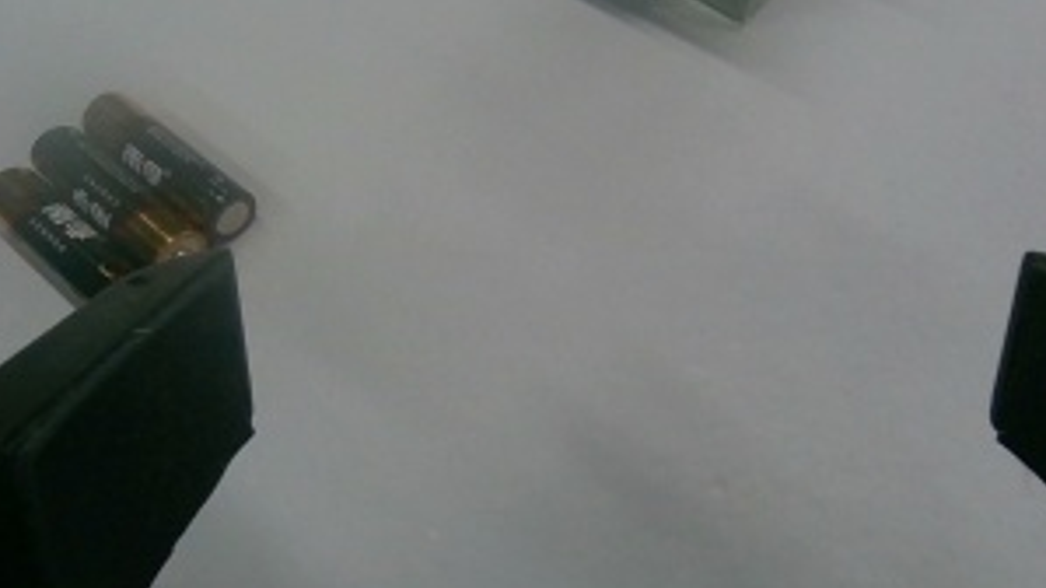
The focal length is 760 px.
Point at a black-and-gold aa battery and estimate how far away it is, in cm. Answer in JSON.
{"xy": [145, 148], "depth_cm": 18.4}
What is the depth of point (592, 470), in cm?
16.1
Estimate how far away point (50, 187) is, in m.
0.182
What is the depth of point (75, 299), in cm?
17.5
